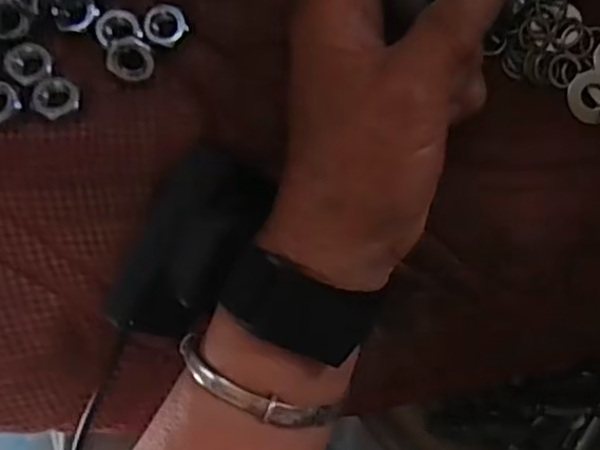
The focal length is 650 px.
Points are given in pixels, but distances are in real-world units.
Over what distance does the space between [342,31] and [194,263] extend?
9.1 cm

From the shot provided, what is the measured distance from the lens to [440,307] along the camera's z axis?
0.925 feet

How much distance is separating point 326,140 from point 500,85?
0.089m

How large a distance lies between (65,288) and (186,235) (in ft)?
0.253

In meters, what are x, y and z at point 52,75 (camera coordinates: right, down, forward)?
(-0.088, -0.056, 0.280)

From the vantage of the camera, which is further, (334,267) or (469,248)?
(469,248)

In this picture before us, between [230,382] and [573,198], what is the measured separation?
147mm

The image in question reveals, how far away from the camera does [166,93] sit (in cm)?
27.6

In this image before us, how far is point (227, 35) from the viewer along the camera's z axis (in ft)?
0.901

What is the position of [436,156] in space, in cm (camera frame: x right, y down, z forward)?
(4.6, -2.3, 21.3)

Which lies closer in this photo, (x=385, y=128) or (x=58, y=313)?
(x=385, y=128)

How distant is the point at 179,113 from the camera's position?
273 mm

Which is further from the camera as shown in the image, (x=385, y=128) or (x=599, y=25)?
(x=599, y=25)

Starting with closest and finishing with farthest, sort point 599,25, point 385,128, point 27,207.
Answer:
point 385,128, point 599,25, point 27,207

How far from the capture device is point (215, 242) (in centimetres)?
23.1

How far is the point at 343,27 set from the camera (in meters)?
0.212

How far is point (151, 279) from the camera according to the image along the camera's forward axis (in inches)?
9.49

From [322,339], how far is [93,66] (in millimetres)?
141

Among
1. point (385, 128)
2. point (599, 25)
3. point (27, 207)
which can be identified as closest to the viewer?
point (385, 128)

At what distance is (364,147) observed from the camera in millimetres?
204

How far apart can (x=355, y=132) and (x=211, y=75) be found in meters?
0.091

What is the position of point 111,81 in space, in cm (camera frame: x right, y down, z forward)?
(-6.7, -5.4, 27.5)

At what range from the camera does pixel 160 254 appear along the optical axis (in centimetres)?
23.9
